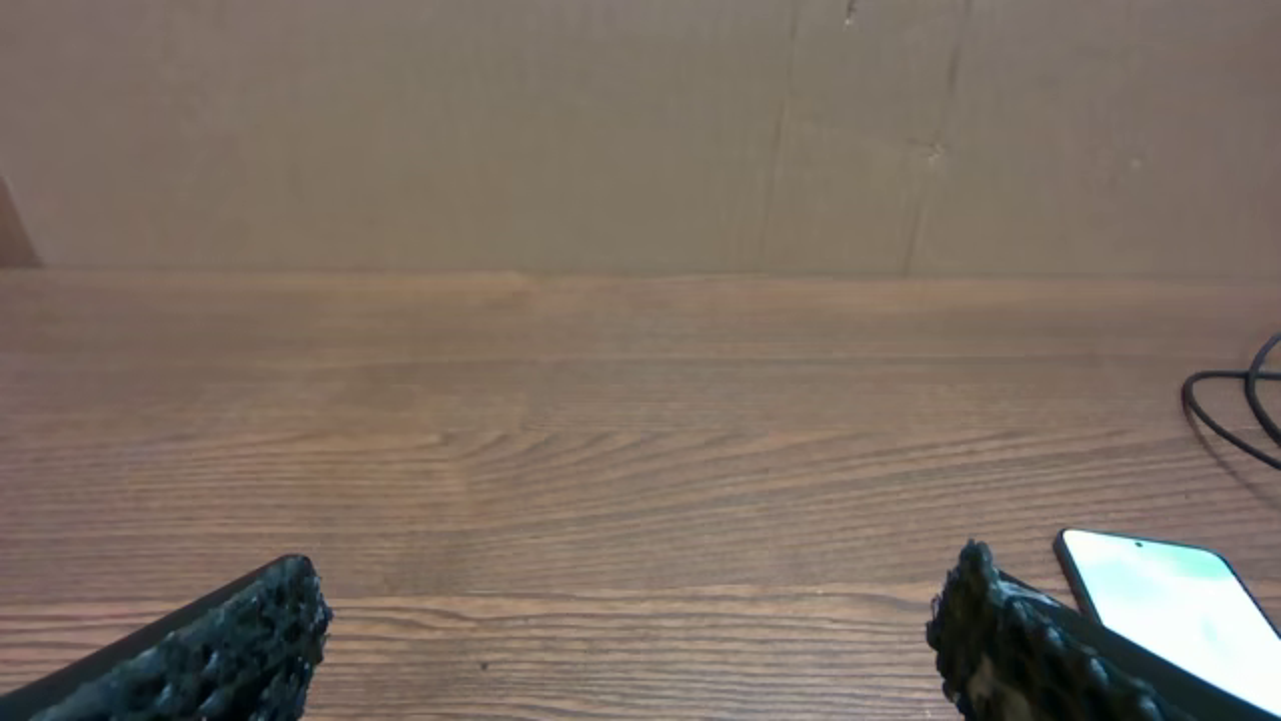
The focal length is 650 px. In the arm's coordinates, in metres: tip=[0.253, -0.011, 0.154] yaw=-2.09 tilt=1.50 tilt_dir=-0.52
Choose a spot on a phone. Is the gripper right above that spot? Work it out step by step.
Phone: at (1157, 589)
Spot straight below the gripper: below the image
Gap right in the image: about 0.251 m
Gap up in the image: about 0.143 m
Image right, in the arm's axes = (cos(yaw), sin(yaw)) = (cos(-2.09), sin(-2.09)) = (-0.496, -0.868)
Image up, in the arm's axes = (-sin(yaw), cos(yaw)) = (0.868, -0.496)
Move = gap right * image right + gap up * image up = 0.251 * (-0.496, -0.868) + 0.143 * (0.868, -0.496) = (0.000, -0.289) m
Target = tip + move = (0.253, -0.011) + (0.000, -0.289) = (0.253, -0.300) m
Distance to move = sqrt(0.000^2 + (-0.289)^2) = 0.289 m
Lined up (within 0.02 m)? 0.289 >= 0.02, so no
